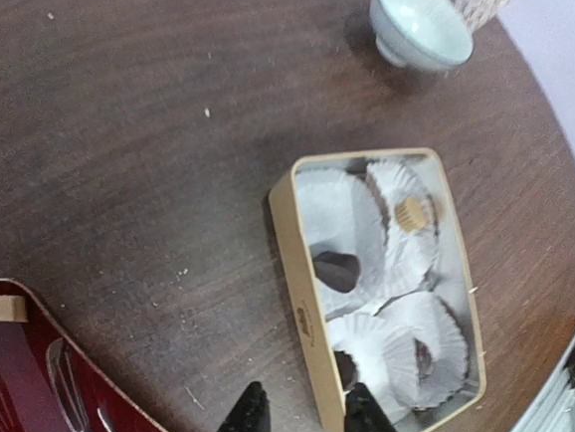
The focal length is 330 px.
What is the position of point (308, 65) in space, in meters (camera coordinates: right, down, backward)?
(0.017, -0.129, -0.266)

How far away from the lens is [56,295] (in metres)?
0.17

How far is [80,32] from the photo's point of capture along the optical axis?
211mm

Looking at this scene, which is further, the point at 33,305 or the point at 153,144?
the point at 153,144

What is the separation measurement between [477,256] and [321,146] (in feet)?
0.59

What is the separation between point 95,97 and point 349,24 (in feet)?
0.80

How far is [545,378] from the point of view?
0.949 ft

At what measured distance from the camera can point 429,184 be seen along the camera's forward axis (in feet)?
0.80

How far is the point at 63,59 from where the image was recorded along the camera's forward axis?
0.667 feet

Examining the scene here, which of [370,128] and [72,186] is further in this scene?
[370,128]

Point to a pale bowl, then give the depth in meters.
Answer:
(420,26), 0.295 meters

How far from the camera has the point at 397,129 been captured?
0.920ft

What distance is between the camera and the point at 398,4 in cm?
27.9

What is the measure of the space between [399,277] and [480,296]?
110mm

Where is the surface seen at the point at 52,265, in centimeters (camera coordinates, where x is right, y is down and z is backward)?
(-15.1, 3.0, -17.8)

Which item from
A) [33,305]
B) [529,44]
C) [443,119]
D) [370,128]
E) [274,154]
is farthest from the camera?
[529,44]

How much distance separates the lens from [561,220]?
13.82 inches

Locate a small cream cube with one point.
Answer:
(6, 309)

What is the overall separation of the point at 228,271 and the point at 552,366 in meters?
0.41
